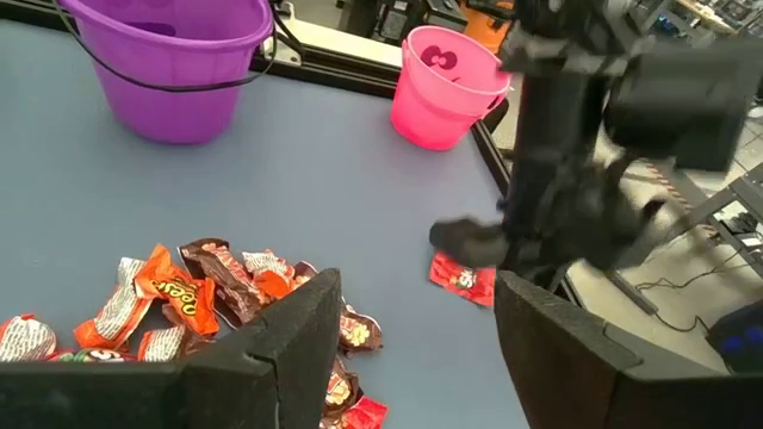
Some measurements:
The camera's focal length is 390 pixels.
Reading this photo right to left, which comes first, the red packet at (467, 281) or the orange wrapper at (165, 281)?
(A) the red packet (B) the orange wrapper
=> A
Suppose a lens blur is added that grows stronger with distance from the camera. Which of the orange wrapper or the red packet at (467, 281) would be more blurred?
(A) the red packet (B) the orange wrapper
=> A
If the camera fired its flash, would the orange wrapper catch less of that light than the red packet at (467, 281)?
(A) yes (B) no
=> B
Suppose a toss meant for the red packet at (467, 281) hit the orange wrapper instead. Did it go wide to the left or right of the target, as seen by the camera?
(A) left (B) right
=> A
